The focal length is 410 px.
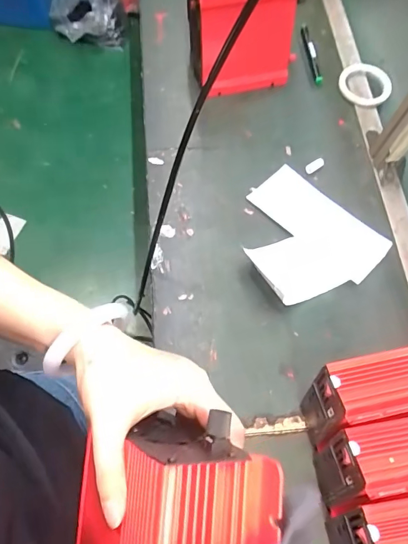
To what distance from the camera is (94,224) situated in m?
1.492

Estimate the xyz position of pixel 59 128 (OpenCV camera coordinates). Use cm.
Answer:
(-53.0, -52.6, 151.8)

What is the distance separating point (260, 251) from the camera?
62.7 centimetres

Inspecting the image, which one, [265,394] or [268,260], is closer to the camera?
[265,394]

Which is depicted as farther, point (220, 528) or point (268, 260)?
point (268, 260)

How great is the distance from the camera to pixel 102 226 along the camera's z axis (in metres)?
1.491

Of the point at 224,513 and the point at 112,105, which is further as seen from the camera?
the point at 112,105

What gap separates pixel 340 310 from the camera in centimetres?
61.1

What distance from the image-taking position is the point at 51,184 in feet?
4.861

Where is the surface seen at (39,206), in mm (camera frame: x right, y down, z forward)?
(-591, -236, 1480)

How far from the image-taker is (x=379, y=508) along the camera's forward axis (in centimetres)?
39.4

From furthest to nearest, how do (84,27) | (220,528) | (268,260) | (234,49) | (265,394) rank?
(84,27), (234,49), (268,260), (265,394), (220,528)

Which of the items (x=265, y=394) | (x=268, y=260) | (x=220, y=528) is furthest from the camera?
(x=268, y=260)

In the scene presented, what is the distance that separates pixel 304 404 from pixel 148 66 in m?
0.637

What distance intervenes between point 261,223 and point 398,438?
0.361m

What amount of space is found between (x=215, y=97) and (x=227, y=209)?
22.2 cm

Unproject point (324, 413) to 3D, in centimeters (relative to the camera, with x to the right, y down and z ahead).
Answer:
(13.5, 15.8, 46.1)

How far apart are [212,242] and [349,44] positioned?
51.5 centimetres

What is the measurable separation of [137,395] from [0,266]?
0.157 meters

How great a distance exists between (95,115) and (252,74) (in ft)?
3.220

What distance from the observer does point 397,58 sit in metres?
0.862

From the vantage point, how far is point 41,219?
1476 millimetres

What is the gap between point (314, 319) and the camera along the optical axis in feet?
1.989
